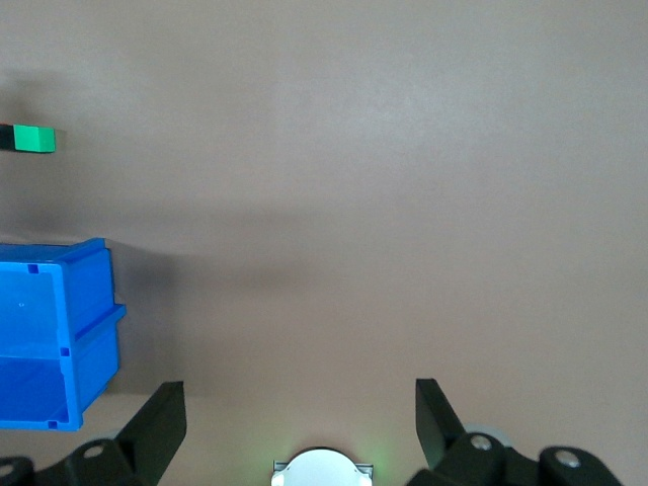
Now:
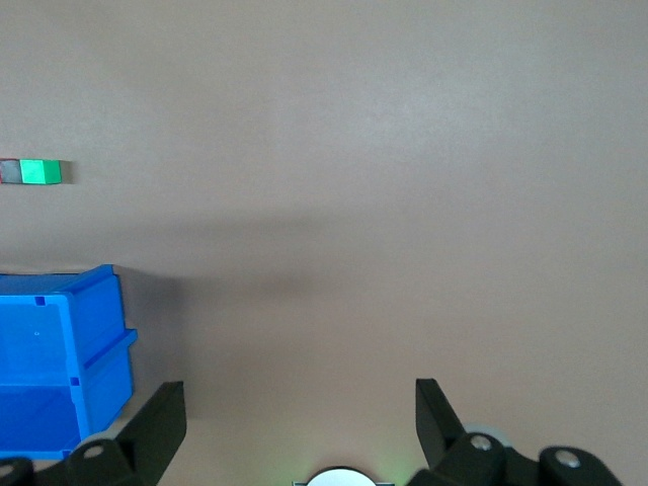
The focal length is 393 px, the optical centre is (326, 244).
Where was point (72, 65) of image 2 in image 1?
[72, 31]
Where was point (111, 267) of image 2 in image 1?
[103, 241]
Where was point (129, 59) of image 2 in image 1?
[132, 30]
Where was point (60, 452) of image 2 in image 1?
[45, 422]
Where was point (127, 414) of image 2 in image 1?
[112, 390]
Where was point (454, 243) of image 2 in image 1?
[444, 234]
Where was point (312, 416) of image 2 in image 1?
[297, 397]
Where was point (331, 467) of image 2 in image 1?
[313, 447]
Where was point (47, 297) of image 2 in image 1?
[40, 265]
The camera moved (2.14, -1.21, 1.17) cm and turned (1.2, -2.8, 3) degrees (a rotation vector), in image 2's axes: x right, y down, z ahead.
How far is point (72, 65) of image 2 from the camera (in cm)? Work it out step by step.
In image 1: (72, 31)
Lens distortion: small
Without the rotation = (72, 31) rotated by (-1.2, 2.8, -3) degrees = (91, 60)
Shift in x = 91 − 72 = 19 px
Pixels from centre = 91 − 326 = -235 px
Depth = (focal length × move right − pixels from centre × move ahead) / shift = (393 × 2.14 − (-235) × 1.17) / 19 = (841.02 − (-274.95)) / 19 = 1115.97 / 19 = 58.7 cm
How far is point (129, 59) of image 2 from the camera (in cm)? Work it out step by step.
In image 1: (132, 30)
Lens distortion: small
Without the rotation = (132, 30) rotated by (-1.2, 2.8, -3) degrees = (147, 55)
Shift in x = 147 − 129 = 18 px
Pixels from centre = 147 − 326 = -179 px
Depth = (focal length × move right − pixels from centre × move ahead) / shift = (393 × 2.14 − (-179) × 1.17) / 18 = (841.02 − (-209.43)) / 18 = 1050.45 / 18 = 58.4 cm
